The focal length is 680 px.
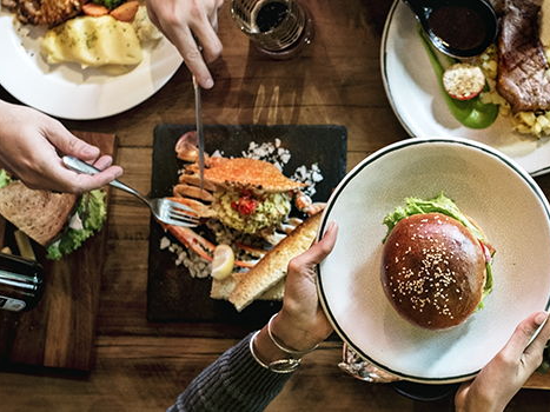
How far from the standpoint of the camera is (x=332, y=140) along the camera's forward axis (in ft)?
6.98

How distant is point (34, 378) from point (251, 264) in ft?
2.69

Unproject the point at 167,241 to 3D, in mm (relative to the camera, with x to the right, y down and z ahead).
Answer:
(-342, 115, 2169)

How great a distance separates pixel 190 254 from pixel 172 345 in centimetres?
30

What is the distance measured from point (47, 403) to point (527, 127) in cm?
173

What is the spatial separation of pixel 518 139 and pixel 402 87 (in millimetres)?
376

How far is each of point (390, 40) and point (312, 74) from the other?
0.89ft

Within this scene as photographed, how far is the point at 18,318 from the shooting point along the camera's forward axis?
2.21 m

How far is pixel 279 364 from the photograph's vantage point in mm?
1833

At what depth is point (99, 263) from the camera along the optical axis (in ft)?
7.20

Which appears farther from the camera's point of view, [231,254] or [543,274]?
[231,254]

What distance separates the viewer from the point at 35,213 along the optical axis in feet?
6.93

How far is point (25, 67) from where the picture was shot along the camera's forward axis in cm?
219

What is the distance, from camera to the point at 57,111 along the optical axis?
7.09 feet

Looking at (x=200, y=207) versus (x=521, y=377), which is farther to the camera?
(x=200, y=207)

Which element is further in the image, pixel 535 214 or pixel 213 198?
pixel 213 198

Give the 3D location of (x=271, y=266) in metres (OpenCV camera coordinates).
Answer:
(-0.01, 0.18, 2.03)

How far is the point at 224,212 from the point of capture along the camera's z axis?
6.83 ft

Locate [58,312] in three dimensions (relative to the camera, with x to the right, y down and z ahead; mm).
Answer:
(-698, 343, 2194)

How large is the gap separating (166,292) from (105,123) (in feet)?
1.92

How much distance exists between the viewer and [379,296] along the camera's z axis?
1.80m
